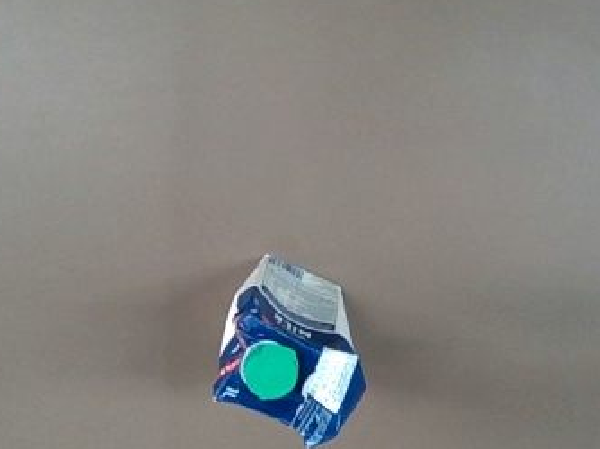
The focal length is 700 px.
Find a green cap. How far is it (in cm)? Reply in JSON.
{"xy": [272, 361], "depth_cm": 40.2}
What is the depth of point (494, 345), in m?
0.595
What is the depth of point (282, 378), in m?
0.403
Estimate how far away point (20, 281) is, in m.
0.585
